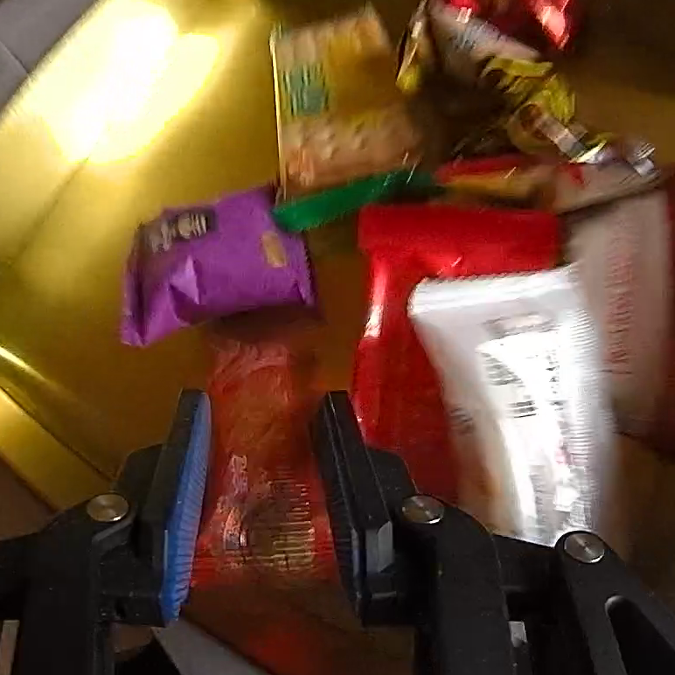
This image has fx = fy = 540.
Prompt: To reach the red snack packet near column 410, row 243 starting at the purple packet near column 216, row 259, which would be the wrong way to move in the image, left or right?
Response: Left

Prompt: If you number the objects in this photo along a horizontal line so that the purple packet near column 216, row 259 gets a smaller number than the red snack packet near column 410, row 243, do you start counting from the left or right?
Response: Left

